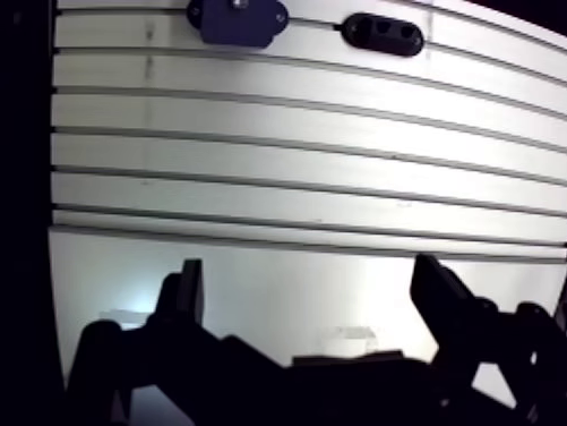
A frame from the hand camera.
Prompt: Measure how much further back pixel (538, 121) is relative to pixel (75, 98).
Response: About 0.080 m.

Prompt: How far would I have to move to get from the table @ (321, 147) to pixel (337, 110) in a straight line?
Response: About 0.051 m.

Prompt: Camera-to-pixel (447, 282) range?
Response: About 0.146 m.

